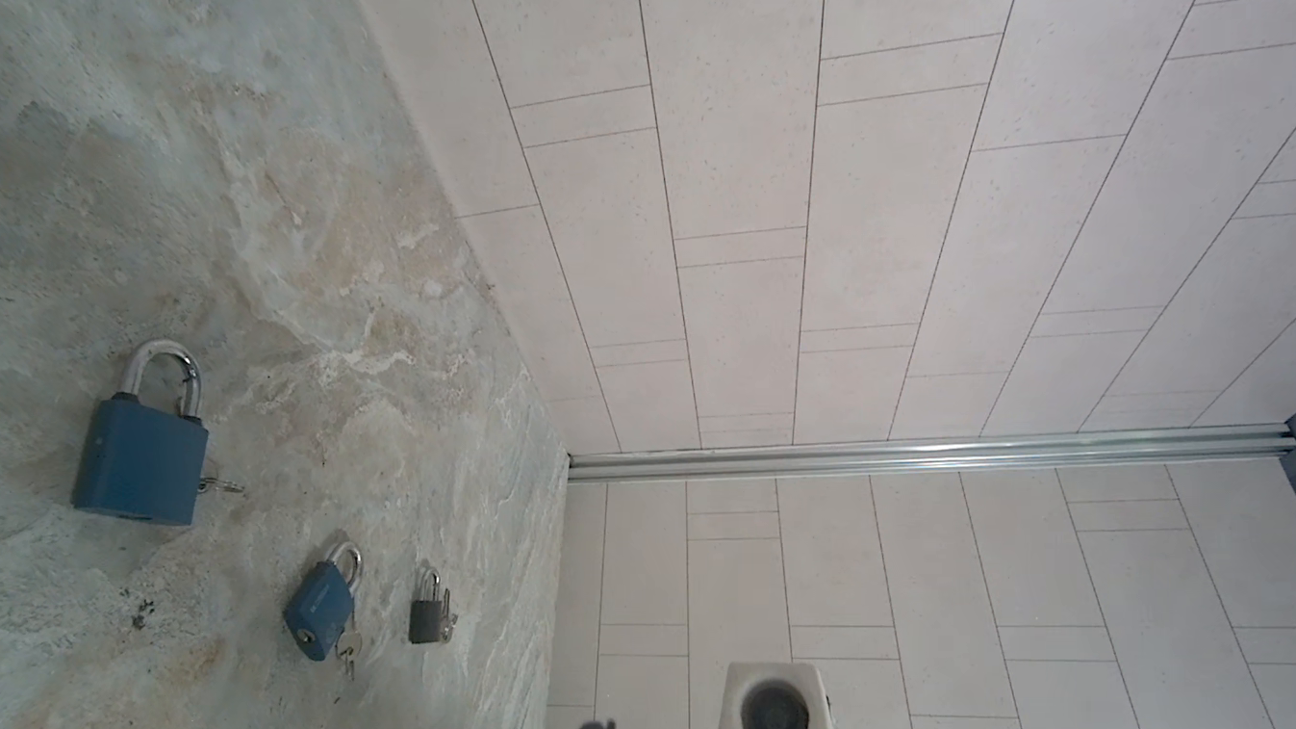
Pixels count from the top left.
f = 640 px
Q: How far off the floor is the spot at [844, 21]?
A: Roughly 339 millimetres
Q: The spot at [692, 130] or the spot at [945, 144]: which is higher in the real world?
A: The spot at [945, 144]
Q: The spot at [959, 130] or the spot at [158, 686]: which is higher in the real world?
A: The spot at [959, 130]
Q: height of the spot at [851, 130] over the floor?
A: Roughly 353 millimetres
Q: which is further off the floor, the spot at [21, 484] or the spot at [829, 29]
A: The spot at [829, 29]
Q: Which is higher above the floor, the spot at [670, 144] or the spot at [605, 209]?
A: The spot at [670, 144]
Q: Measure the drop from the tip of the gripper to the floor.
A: Roughly 221 millimetres
